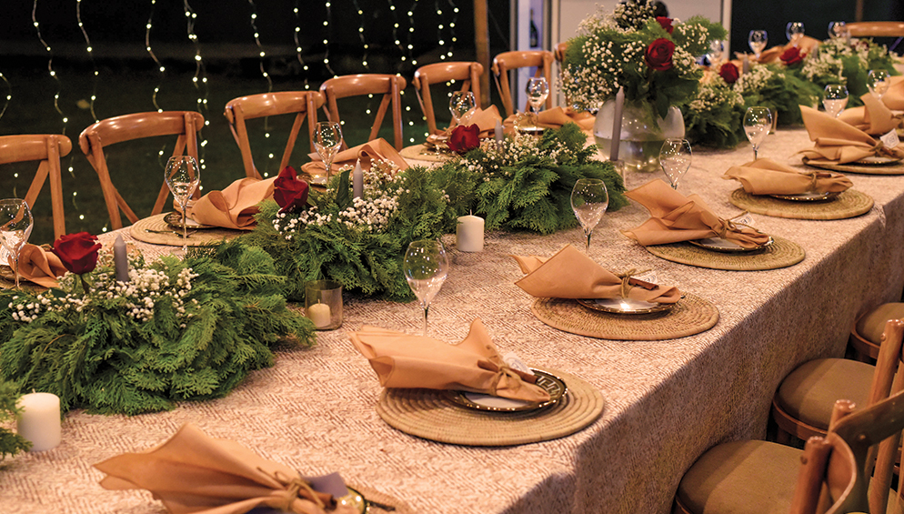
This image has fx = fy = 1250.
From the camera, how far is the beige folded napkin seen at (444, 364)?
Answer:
Somewhere near 214 cm.
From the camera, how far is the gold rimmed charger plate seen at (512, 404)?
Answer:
Somewhere near 213 cm.
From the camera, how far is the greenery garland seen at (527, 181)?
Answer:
Somewhere near 319 cm.
